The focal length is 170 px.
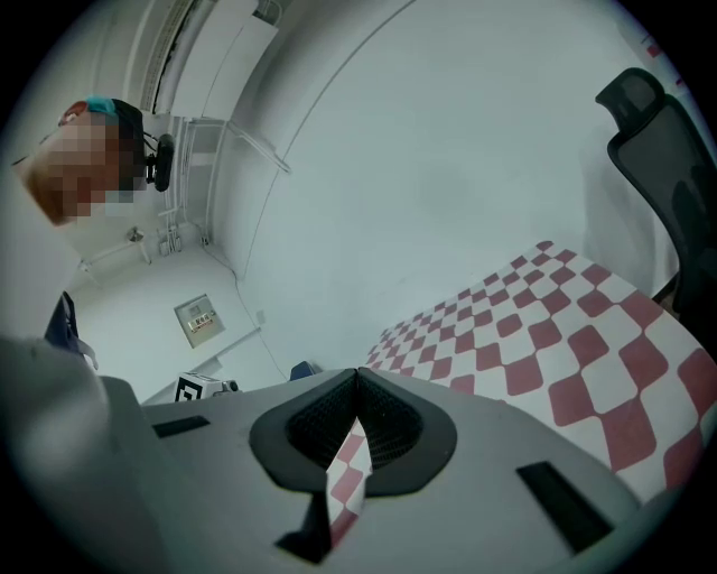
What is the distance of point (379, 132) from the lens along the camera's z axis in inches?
23.46

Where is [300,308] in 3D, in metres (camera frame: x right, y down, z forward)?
(-0.472, 0.206, 1.297)

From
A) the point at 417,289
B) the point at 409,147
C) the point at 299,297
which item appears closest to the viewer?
the point at 409,147

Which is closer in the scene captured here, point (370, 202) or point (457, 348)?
point (457, 348)

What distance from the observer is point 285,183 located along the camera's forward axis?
0.908 metres

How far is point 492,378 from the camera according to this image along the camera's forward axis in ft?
0.924

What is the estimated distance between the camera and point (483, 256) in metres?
0.630

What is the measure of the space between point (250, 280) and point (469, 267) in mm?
1760

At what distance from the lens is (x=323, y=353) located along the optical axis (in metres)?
1.436

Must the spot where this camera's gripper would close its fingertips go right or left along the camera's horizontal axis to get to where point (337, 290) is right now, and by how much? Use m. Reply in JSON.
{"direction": "left", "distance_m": 0.134}

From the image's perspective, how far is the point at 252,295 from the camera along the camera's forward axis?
1.580m

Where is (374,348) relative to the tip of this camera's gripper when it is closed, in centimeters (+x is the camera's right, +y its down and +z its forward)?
(8.6, 30.2, 77.9)

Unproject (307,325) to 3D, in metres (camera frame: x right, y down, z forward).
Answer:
(-0.439, 0.357, 1.356)

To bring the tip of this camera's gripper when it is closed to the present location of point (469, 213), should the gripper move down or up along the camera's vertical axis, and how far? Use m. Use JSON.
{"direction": "up", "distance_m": 0.335}

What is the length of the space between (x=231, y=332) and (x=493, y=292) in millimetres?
1908

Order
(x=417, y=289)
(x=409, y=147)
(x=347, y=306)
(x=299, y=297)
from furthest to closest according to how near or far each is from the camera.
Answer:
(x=299, y=297)
(x=347, y=306)
(x=417, y=289)
(x=409, y=147)

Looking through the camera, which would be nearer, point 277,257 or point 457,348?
point 457,348

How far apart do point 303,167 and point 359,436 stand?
1.214 meters

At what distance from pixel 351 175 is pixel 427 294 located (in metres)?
0.699

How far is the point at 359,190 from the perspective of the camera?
756 millimetres

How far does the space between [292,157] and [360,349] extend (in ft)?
4.371

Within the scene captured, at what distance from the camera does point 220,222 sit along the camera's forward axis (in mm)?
1376

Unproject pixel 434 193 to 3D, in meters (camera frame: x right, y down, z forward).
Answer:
(0.306, -0.371, 0.622)

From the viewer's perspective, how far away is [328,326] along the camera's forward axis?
1.236 metres

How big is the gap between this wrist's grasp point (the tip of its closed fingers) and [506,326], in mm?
479

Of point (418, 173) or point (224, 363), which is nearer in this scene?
point (418, 173)

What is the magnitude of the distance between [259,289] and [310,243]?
0.864 meters
